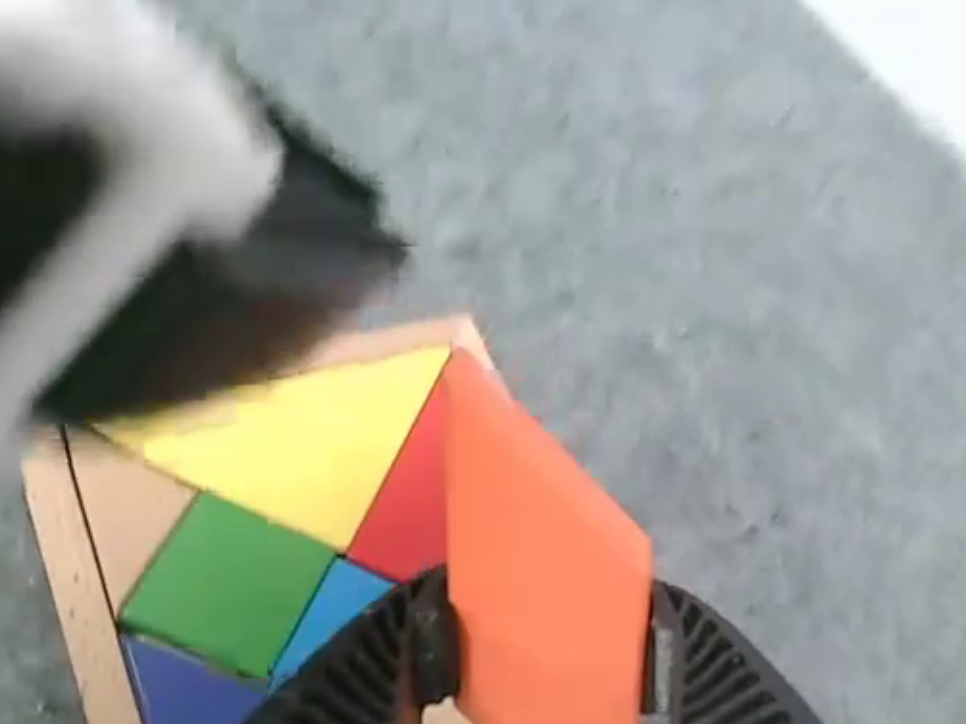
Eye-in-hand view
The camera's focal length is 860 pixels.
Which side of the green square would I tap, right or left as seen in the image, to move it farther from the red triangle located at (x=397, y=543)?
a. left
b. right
b

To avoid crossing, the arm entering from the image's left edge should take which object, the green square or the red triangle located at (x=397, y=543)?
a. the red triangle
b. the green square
b

